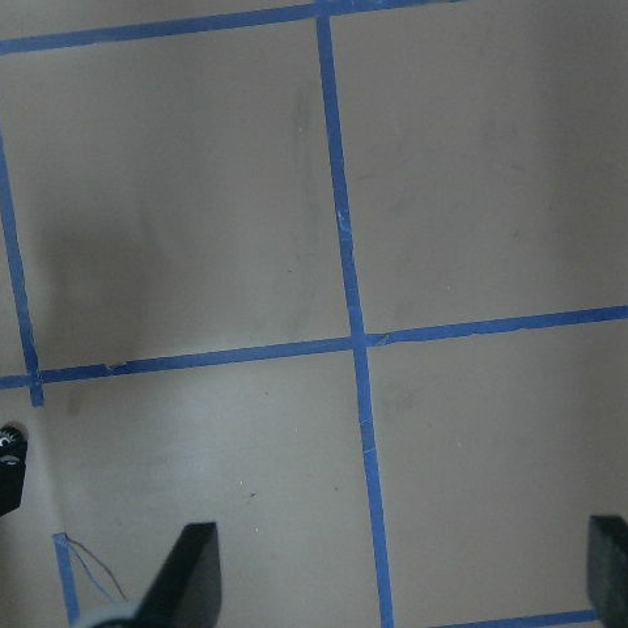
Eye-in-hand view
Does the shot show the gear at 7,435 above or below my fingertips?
The gear at 7,435 appears above the fingertips in the shot.

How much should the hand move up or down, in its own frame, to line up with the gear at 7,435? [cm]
Move the gripper 6.5 cm down.

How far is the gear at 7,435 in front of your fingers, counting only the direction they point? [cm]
28.6 cm forward.

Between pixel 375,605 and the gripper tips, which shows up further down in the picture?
In the picture, pixel 375,605 appears further down.

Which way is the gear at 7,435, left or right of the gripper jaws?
Should be left.

